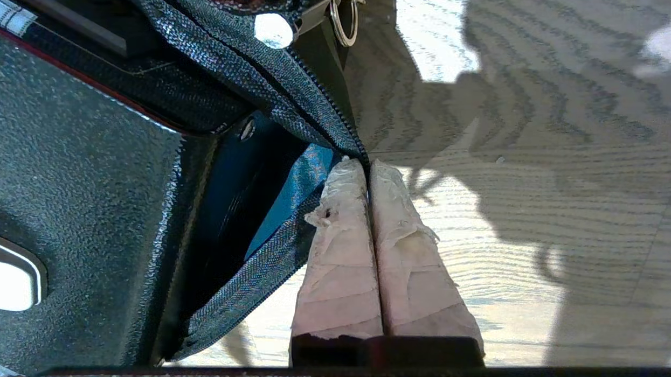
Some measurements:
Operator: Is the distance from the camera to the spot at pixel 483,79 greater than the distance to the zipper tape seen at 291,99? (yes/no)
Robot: Yes.
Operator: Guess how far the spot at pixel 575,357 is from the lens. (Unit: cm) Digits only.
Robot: 30.2
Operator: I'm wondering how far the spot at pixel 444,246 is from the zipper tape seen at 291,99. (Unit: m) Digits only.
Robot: 0.192
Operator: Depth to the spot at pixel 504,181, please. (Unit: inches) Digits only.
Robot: 9.0
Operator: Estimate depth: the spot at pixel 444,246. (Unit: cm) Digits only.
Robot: 26.5
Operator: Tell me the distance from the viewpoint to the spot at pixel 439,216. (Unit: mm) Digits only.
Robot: 250
